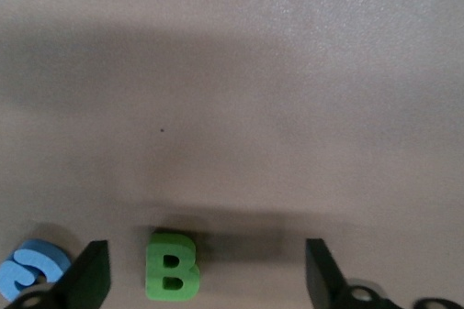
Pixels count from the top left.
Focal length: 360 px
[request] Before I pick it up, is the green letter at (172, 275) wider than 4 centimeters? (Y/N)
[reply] N.
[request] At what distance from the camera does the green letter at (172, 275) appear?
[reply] I'd estimate 16.2 centimeters.
